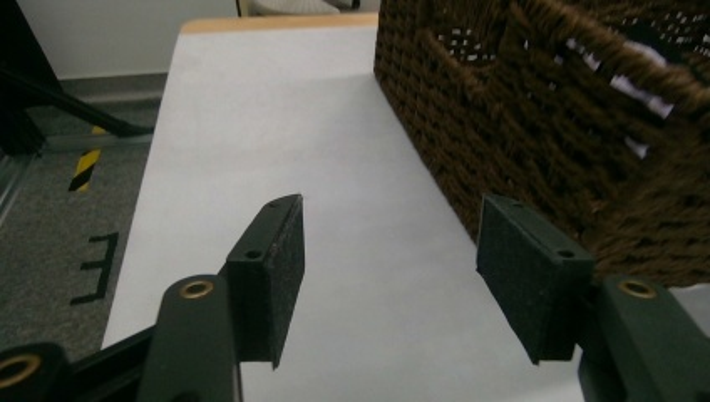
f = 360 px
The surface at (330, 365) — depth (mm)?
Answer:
165 millimetres from the camera.
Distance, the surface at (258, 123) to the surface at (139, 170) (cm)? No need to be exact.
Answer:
107 centimetres
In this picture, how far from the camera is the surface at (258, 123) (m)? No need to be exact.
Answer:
0.29 metres or so.
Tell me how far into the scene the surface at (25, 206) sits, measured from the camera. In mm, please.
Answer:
That's 1041 millimetres.
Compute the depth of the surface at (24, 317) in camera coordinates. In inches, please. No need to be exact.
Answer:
Roughly 32 inches.
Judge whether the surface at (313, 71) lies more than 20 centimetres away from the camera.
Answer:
Yep
